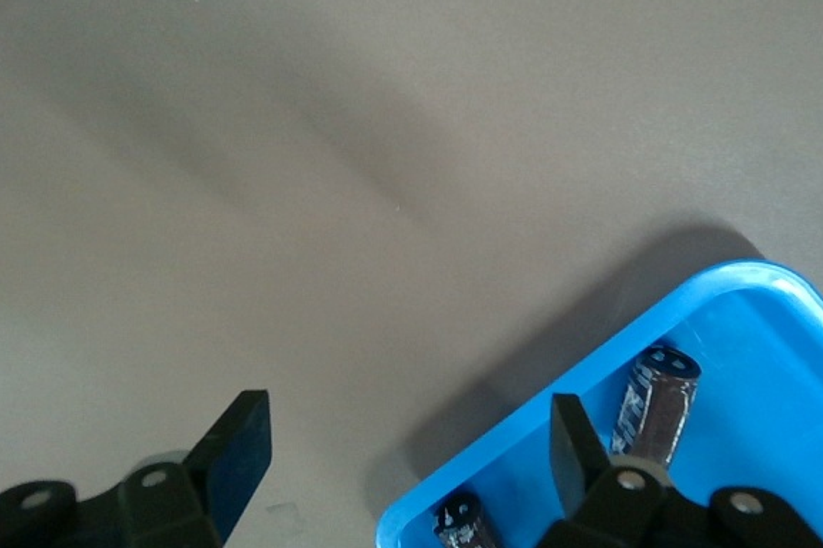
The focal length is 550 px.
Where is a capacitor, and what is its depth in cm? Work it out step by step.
Pixel: (659, 396)
Edges: (641, 457), (673, 349)
Span in pixels = √((673 - 641)² + (457 - 349)²) = 113 px
Physical span ≈ 5.4 cm
Distance from the camera = focal length · physical span / span in pixels = 550 · 5.4 / 113 = 26.3 cm
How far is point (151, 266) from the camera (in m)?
0.299
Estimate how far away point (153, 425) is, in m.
0.330
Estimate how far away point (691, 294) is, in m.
0.239
